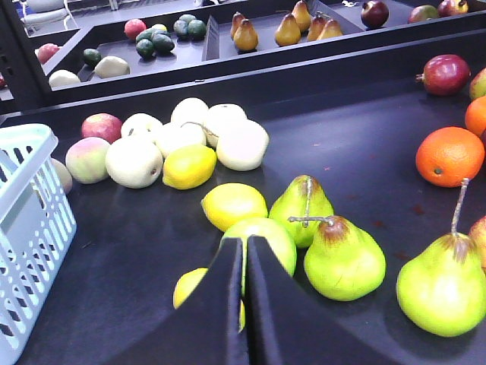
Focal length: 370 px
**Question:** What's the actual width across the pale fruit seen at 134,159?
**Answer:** About 8.6 cm.

